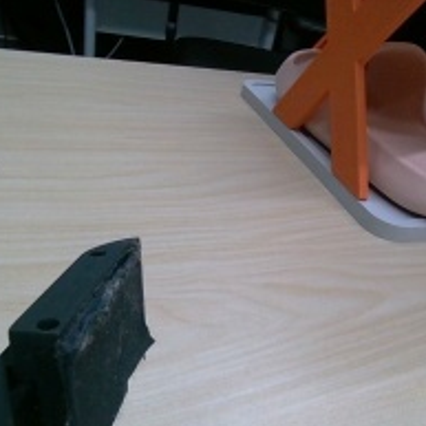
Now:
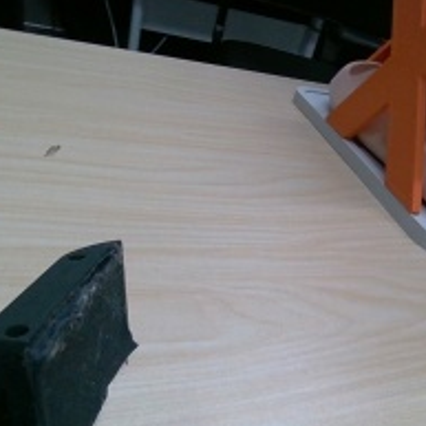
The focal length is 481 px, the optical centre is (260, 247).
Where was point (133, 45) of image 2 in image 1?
[89, 49]
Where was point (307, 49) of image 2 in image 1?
[266, 41]
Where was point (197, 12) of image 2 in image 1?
[149, 10]
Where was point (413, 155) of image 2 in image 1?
[356, 141]
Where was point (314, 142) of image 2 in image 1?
[262, 135]
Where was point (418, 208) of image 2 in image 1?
[365, 194]
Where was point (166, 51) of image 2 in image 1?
[123, 54]
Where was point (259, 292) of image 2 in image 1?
[201, 295]
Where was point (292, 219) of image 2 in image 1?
[237, 216]
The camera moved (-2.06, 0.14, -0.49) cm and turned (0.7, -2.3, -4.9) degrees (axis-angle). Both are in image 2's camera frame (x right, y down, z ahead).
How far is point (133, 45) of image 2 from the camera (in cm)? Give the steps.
Match in image 1: (89, 49)
Lens distortion: small
With the camera's turn undone = (89, 49) rotated by (-0.7, 2.3, 4.9) degrees = (128, 45)
Parallax in x = 128 - 133 = -5 px, too small to triangulate
Estimated depth: about 193.8 cm
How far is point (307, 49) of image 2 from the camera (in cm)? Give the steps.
Match in image 1: (266, 41)
Lens distortion: small
With the camera's turn undone = (266, 41) rotated by (-0.7, 2.3, 4.9) degrees = (303, 50)
Parallax in x = 303 - 307 = -4 px, too small to triangulate
Estimated depth: about 201.4 cm
